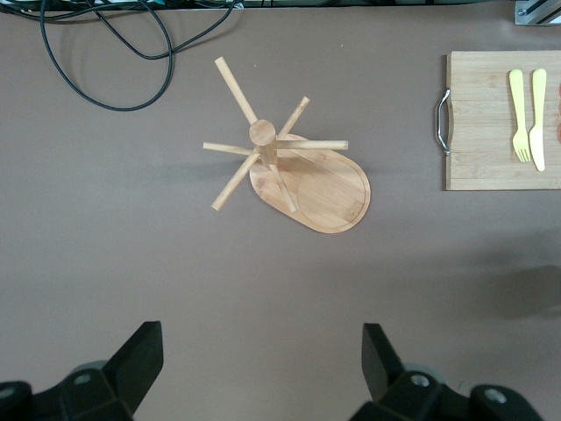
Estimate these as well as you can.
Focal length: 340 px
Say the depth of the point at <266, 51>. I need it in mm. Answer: About 594 millimeters from the camera.
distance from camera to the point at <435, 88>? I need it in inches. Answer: Estimated at 23.6 inches.
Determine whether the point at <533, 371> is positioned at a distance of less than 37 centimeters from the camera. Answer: no
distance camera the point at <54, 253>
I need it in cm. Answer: About 60.4 centimeters from the camera.
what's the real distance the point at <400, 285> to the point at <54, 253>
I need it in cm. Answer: The distance is about 62.4 centimeters.
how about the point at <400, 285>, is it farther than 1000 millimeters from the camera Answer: no
